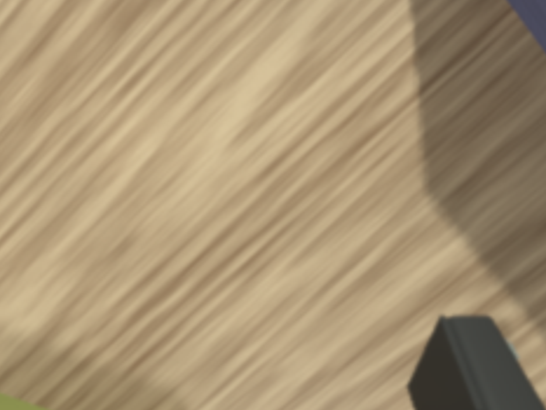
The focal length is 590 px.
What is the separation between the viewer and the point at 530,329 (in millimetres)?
192

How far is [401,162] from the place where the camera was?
0.179m

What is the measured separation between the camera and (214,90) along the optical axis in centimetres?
17.1

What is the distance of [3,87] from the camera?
166 mm

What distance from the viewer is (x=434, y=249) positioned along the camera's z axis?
0.607 feet

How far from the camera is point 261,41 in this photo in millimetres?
169

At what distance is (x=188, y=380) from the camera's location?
188 mm

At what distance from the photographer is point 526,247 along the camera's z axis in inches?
7.36
